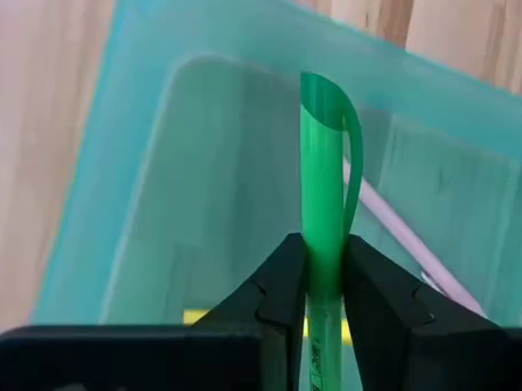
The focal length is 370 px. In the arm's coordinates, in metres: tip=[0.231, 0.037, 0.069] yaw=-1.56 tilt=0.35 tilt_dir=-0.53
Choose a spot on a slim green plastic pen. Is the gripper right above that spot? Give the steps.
Slim green plastic pen: at (321, 188)
Where the gripper would land: (286, 217)
Gap right in the image ~ -0.007 m (as if seen from straight overhead; perspective puts the point's pixel right of the landing spot)
Gap up in the image ~ 0.020 m
Image right, in the arm's axes = (cos(yaw), sin(yaw)) = (cos(-1.56), sin(-1.56)) = (0.011, -1.000)
Image up, in the arm's axes = (-sin(yaw), cos(yaw)) = (1.000, 0.011)
Move = gap right * image right + gap up * image up = -0.007 * (0.011, -1.000) + 0.020 * (1.000, 0.011) = (0.020, 0.007) m
Target = tip + move = (0.231, 0.037) + (0.020, 0.007) = (0.251, 0.044) m
Length of the move = sqrt(0.020**2 + 0.007**2) = 0.021 m
Lined up (within 0.02 m)? 0.021 >= 0.02, so no
